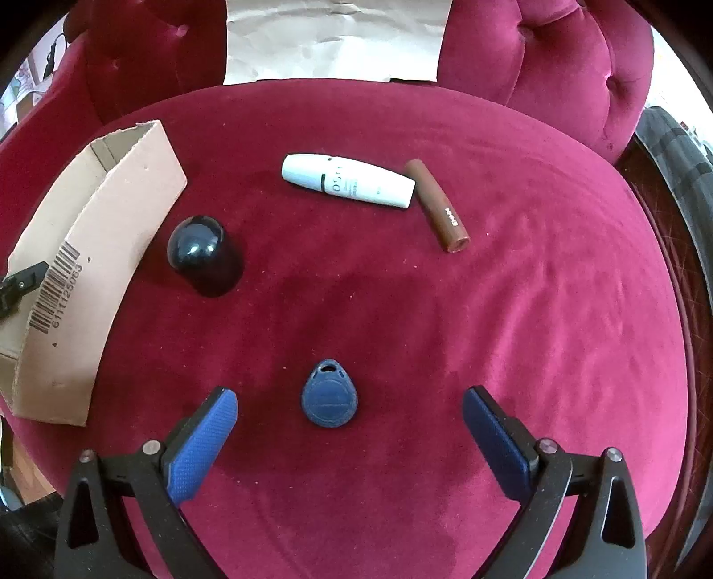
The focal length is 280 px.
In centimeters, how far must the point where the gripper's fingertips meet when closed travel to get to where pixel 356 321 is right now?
3.5

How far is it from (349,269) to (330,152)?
4.37 inches

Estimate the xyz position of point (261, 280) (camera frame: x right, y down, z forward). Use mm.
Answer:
(-53, -17, 156)

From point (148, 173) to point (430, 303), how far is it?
0.683ft

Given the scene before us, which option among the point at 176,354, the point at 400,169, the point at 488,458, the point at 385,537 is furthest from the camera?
the point at 400,169

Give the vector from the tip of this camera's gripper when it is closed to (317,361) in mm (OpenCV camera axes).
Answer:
(-19, -9, 11)

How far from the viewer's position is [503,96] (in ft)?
0.883

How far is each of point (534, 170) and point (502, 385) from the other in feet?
0.703

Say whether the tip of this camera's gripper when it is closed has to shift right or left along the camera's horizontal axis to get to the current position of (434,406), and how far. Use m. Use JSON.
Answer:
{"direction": "right", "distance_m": 0.042}

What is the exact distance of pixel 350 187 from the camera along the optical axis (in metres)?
0.161

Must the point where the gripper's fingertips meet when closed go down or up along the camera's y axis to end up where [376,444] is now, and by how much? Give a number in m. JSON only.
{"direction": "down", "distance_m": 0.031}

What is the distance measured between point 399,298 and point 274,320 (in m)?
0.071

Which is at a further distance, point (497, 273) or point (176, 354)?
point (497, 273)

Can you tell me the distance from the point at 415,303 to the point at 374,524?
0.125m

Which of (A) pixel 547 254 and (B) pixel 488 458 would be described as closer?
(B) pixel 488 458

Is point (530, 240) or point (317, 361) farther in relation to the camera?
point (530, 240)

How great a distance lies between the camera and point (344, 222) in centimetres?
17.1

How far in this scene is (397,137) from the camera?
206 mm

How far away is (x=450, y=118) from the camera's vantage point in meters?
0.226

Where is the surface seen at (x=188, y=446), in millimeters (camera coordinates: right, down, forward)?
(-52, 44, 68)

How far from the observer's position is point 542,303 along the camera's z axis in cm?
15.5

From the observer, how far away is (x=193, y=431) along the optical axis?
0.074 meters

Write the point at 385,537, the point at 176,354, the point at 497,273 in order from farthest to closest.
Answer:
the point at 497,273
the point at 176,354
the point at 385,537

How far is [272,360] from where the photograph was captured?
0.140m

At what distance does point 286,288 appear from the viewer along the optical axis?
0.154 metres

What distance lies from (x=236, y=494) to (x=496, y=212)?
250 mm

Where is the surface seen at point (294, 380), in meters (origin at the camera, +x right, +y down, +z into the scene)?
(-0.030, 0.037, 0.136)
